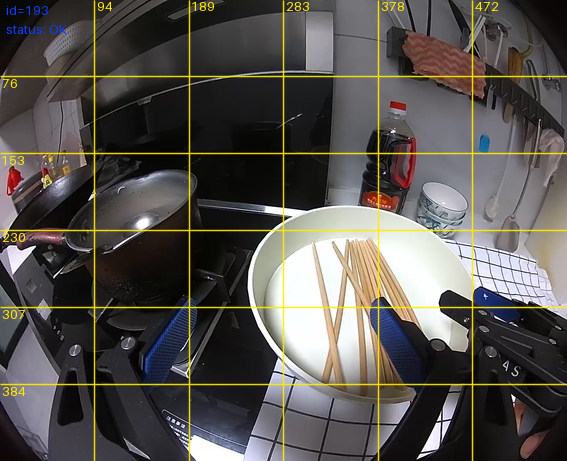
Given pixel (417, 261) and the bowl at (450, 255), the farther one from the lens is pixel (417, 261).
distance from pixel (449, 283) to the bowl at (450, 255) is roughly 1.6 in
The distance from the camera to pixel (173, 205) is 11.9 in.
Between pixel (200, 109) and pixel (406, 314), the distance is 20.3 in.
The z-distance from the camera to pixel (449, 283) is 9.6 in.
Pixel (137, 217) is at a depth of 11.9 in.
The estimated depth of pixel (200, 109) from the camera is 15.0 in.
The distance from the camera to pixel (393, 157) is 13.1 in.
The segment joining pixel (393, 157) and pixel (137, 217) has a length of 17.8 in.
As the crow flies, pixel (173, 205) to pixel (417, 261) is 15.7 in.
